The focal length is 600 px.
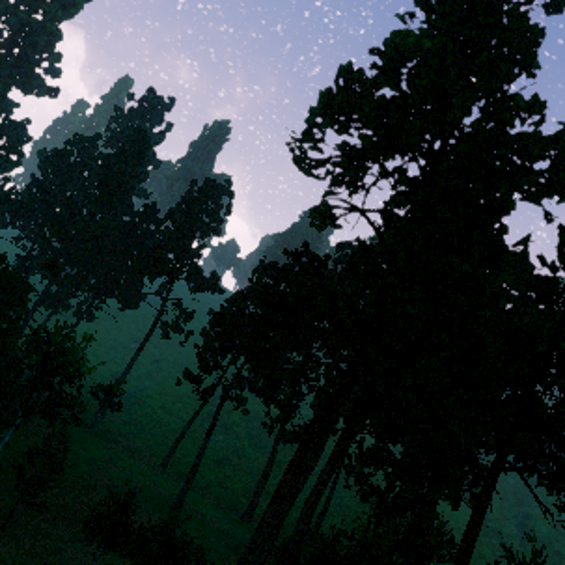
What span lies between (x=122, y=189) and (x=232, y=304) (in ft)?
70.1

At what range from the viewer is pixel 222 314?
53.3m

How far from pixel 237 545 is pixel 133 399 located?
109 feet

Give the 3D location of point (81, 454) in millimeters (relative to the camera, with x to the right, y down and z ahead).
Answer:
(-17244, 14166, 54791)

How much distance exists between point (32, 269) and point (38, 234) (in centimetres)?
482

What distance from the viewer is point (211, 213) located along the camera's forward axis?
238ft

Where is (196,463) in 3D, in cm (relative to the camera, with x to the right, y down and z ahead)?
(-679, 1390, 5076)

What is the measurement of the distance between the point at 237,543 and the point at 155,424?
26973 mm

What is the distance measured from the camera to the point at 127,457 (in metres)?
60.7

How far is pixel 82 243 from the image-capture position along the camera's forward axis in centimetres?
7325

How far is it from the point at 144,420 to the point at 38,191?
31.0m

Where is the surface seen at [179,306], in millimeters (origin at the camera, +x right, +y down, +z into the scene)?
(-11742, 2295, 70110)

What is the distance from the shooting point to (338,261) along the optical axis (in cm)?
6971

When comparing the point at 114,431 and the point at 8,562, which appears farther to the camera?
the point at 114,431

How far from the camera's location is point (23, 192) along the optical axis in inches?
3027

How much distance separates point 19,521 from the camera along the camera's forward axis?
4224 centimetres

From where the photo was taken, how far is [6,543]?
36.9 m

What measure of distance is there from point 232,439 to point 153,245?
2759 cm

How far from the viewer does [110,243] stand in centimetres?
7185
